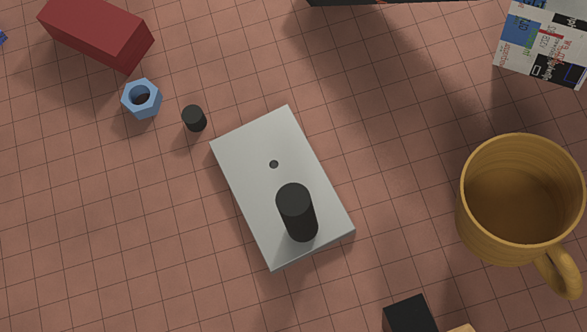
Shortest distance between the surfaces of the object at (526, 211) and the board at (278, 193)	6.6 cm
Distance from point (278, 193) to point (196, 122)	11.5 cm
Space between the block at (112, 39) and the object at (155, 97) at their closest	1.4 cm
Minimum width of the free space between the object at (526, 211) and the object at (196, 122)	18.8 cm
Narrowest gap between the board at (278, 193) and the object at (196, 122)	1.6 cm
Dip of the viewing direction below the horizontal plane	68°
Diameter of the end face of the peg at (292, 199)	2.1 cm
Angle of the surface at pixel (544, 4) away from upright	90°
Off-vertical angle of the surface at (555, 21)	0°
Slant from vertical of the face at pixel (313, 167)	90°
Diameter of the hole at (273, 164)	0.7 cm
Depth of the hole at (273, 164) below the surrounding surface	0.5 cm
